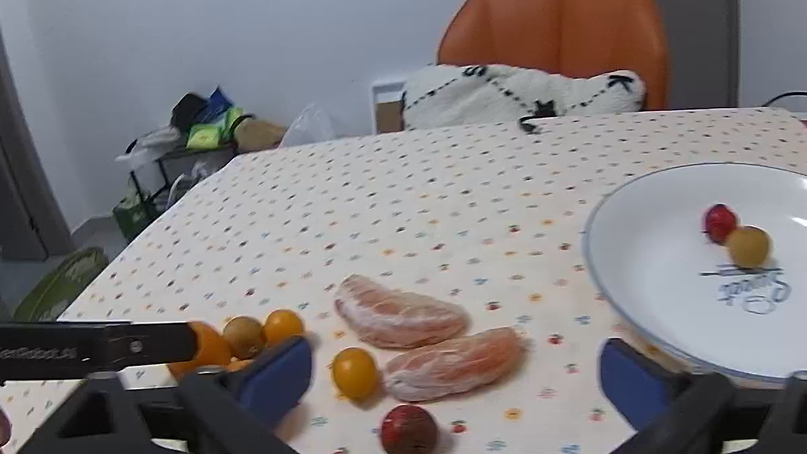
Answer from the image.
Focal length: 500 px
In reality, the small yellow fruit at [354, 372] is 0.9 inches wide.
In camera coordinates, the white plate at [641, 263] has a depth of 11.2 inches.
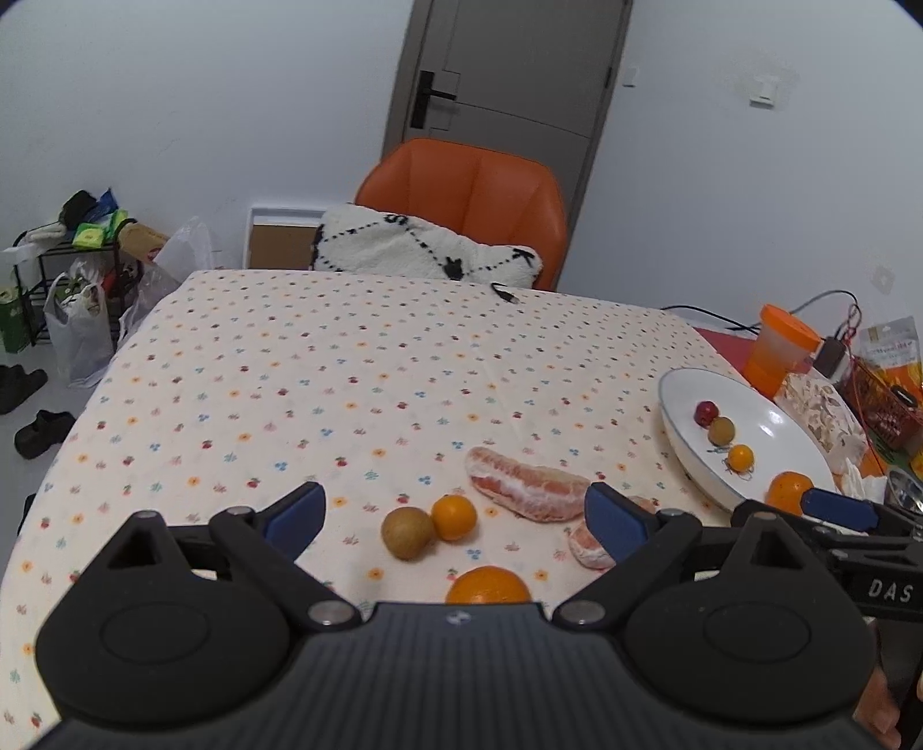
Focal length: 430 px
In reality, the brown fruit at [407, 532] is 1.1 inches wide.
In camera coordinates, the brown fruit at [407, 532] has a depth of 7.9 inches.
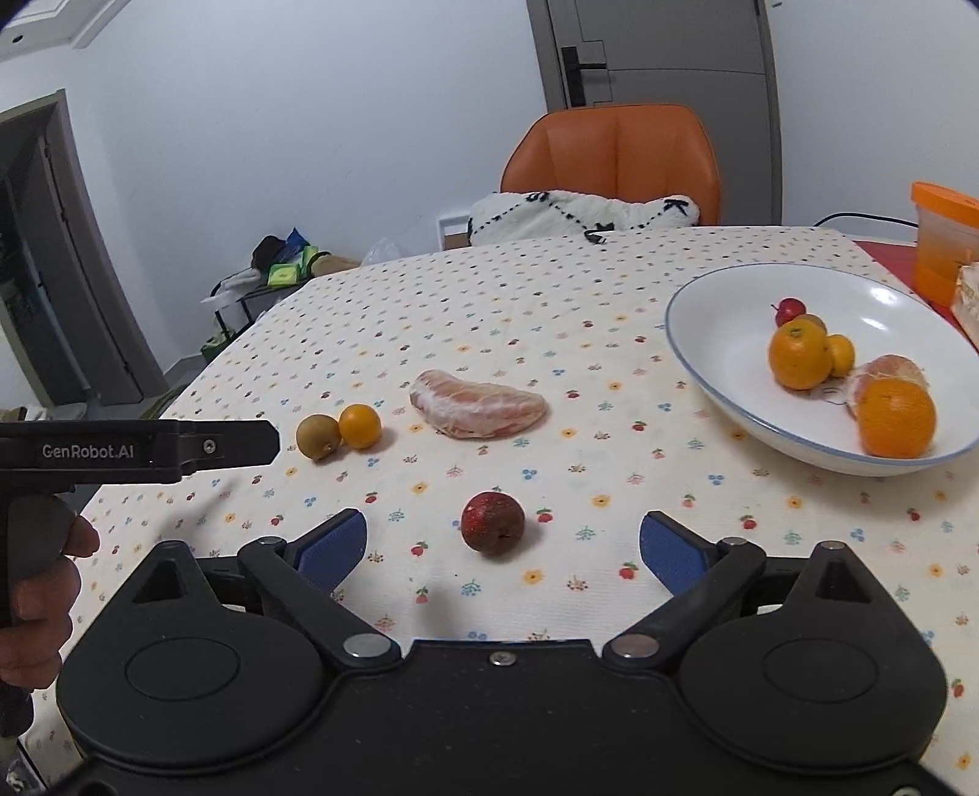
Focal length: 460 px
In reality, the small dark red fruit at [493, 522] is 1.0 inches wide.
In camera coordinates, the white bowl at [722, 343] has a depth of 10.1 inches.
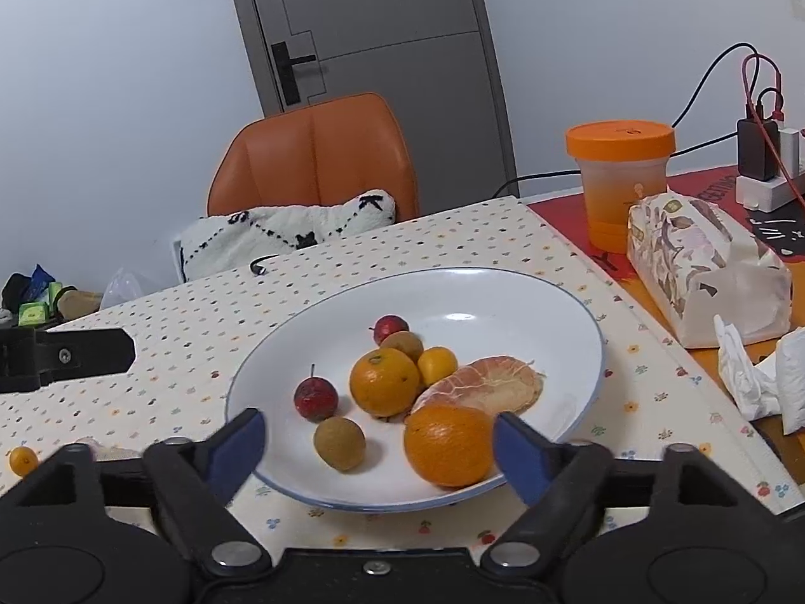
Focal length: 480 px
In camera coordinates, the brown fruit at [340, 444] has a depth of 8.8 inches.
